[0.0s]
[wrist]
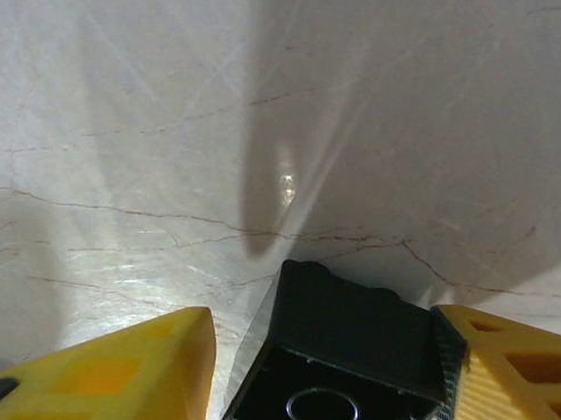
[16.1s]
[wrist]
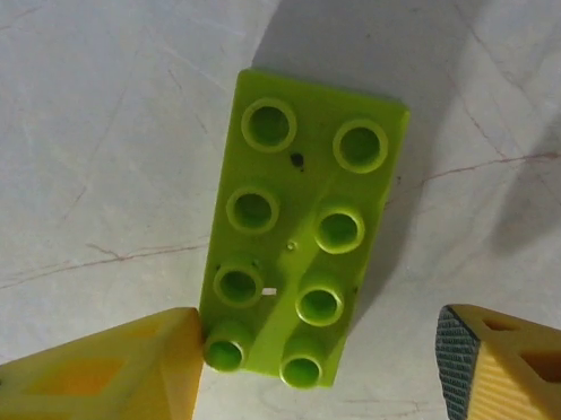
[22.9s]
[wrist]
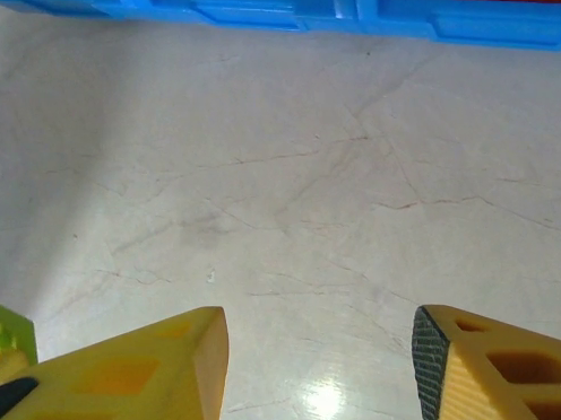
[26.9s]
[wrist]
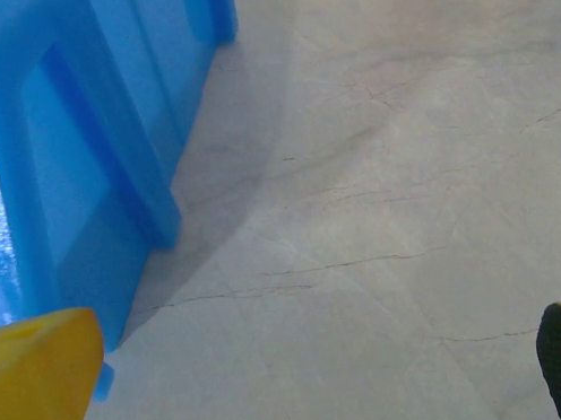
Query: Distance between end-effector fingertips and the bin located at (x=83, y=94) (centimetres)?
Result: 8.4
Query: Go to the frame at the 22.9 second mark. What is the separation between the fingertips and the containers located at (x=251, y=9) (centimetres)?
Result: 22.7
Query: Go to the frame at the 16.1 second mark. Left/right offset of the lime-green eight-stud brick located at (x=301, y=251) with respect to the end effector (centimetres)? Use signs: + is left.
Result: +0.4
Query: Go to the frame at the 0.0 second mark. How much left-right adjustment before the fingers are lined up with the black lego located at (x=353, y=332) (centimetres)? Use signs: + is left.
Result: -0.5
